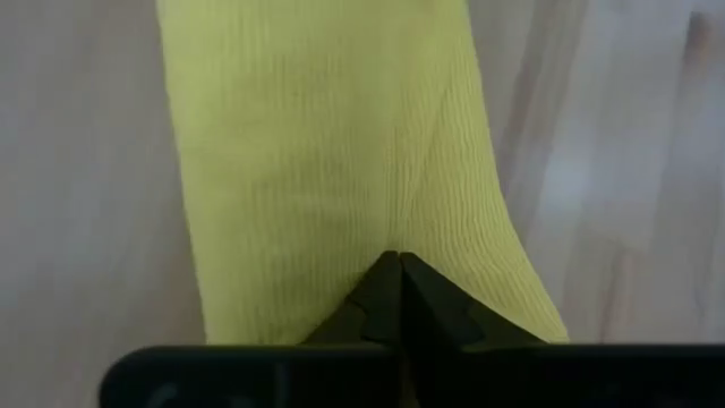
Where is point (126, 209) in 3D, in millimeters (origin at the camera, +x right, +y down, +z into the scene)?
(-56, 1, 86)

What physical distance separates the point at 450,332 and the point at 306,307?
48 millimetres

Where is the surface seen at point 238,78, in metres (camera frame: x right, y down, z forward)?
(-0.033, -0.033, 0.094)

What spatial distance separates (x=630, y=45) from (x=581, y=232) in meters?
0.087

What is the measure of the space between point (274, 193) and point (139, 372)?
6.4cm

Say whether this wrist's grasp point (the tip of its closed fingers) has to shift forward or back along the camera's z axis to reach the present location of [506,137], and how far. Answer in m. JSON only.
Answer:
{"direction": "forward", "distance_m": 0.019}

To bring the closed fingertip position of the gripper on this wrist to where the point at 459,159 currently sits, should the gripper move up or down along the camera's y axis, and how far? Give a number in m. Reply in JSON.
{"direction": "up", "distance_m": 0.034}

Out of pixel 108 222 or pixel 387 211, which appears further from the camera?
pixel 387 211

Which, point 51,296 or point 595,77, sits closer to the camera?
point 51,296

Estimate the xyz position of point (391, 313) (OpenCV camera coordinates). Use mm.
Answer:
(5, 20, 69)

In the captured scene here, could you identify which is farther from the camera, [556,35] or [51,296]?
[556,35]

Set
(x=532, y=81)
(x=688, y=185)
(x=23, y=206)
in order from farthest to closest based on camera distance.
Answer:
(x=688, y=185) → (x=532, y=81) → (x=23, y=206)

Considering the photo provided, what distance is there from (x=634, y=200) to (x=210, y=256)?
16.5 cm

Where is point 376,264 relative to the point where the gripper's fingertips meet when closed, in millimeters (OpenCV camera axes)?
(-7, -4, -13)

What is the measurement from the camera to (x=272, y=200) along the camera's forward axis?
9.5 centimetres

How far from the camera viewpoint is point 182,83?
0.299 feet

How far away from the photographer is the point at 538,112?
0.444ft

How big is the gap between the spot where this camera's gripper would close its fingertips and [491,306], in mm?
32

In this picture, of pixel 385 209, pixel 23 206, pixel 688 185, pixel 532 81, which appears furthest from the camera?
pixel 688 185

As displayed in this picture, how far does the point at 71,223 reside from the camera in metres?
0.082

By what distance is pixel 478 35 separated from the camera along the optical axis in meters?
0.127

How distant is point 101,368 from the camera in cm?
8.2

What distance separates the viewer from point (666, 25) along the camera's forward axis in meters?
0.168

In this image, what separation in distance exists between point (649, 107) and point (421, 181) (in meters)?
0.121

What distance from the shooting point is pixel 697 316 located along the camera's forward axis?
165mm

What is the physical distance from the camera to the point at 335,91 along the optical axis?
0.103 meters

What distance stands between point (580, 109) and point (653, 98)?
48mm
